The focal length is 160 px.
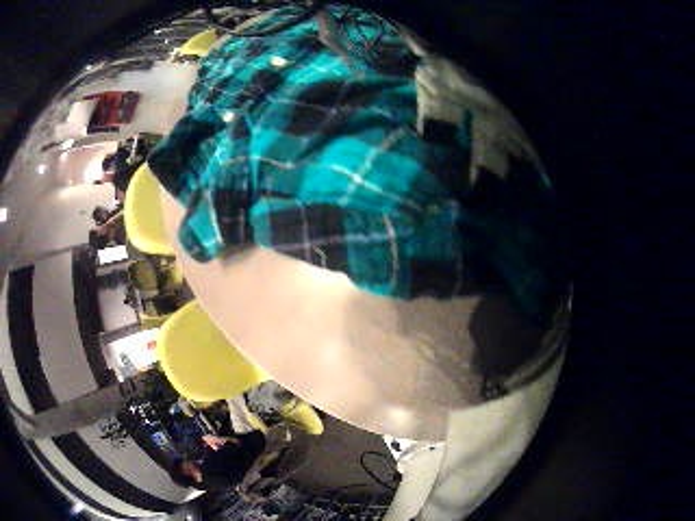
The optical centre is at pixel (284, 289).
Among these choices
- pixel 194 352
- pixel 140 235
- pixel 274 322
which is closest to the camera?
pixel 274 322

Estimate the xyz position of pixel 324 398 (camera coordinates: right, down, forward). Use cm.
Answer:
(3.5, 9.1, 11.7)

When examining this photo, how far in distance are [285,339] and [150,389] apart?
417.1cm

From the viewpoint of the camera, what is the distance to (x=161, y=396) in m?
2.573

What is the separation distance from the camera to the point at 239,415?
3.439ft

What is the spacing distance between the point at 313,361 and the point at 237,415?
1380mm

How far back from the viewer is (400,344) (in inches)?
2.93

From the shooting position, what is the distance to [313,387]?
122mm

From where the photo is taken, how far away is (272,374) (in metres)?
0.152

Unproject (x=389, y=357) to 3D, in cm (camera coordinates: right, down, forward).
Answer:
(6.2, 4.0, 7.9)

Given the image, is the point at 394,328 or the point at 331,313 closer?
the point at 394,328

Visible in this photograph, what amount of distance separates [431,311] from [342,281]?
0.050 m

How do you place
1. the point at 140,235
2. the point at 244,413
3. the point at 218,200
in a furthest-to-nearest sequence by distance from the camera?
1. the point at 244,413
2. the point at 140,235
3. the point at 218,200

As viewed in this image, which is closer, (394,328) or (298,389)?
(394,328)

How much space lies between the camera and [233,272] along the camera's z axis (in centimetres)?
15.4

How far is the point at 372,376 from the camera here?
8.8 centimetres

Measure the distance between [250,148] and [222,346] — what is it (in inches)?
30.30

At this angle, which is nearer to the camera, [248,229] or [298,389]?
[248,229]

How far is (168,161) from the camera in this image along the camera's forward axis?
4.92 inches

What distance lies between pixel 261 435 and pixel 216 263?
130.1cm

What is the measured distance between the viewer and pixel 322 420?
117.2cm

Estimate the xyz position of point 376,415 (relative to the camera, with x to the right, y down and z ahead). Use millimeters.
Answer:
(70, 94, 90)

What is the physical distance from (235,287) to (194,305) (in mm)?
607
